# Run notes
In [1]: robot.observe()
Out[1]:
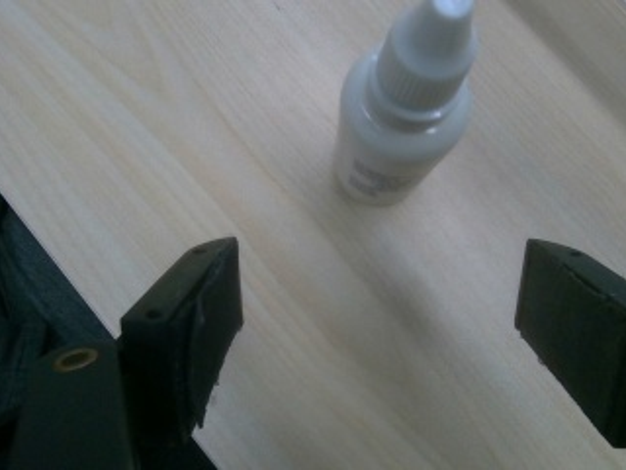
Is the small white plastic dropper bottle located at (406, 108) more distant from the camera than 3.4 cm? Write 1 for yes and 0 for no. 1
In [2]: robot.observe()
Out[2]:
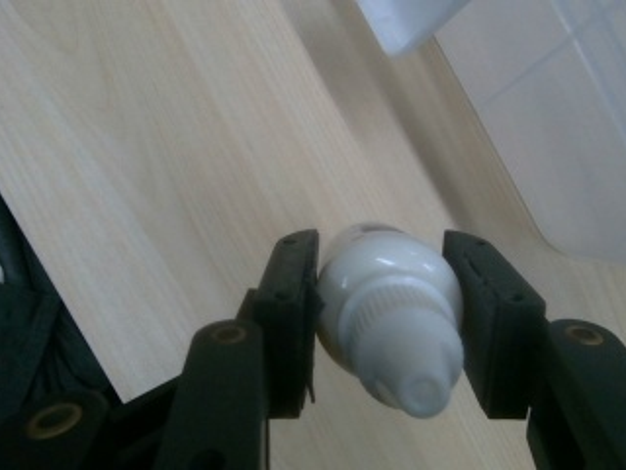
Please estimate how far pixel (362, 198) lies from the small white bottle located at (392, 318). The 3D distance between pixel (362, 198) and the small white bottle located at (392, 318) comes to 13.5 cm.
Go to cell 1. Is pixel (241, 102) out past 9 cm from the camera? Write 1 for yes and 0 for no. 1
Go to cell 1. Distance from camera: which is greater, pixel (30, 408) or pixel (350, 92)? Of pixel (30, 408) and pixel (350, 92), the more remote from the camera is pixel (350, 92).
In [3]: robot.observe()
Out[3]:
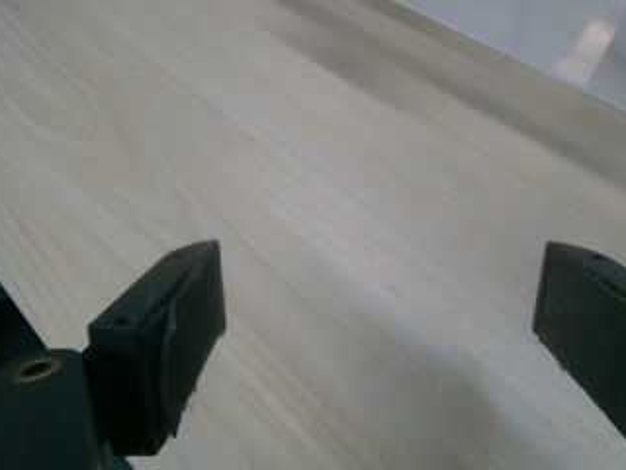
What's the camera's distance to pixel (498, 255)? From the lens, pixel (498, 255) is about 14.5 cm away.
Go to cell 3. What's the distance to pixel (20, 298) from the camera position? The image puts pixel (20, 298) at a depth of 15.9 cm.
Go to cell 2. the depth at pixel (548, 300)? Pixel (548, 300) lies at roughly 20.0 cm from the camera.
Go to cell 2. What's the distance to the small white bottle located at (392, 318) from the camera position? The distance from the camera to the small white bottle located at (392, 318) is 7.0 cm.
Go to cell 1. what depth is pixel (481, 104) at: The camera is separated from pixel (481, 104) by 14.7 cm.
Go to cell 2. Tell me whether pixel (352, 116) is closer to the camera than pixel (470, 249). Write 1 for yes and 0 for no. 0
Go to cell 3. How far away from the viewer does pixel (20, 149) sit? The image puts pixel (20, 149) at a depth of 19.6 cm.
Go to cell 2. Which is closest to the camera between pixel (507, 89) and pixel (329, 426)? Looking at pixel (507, 89) and pixel (329, 426), what sits nearer the lens is pixel (507, 89).
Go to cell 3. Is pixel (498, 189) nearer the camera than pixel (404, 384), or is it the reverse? Looking at pixel (498, 189) and pixel (404, 384), the camera sits closer to pixel (404, 384).
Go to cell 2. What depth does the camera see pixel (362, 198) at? From the lens, pixel (362, 198) is about 20.1 cm away.
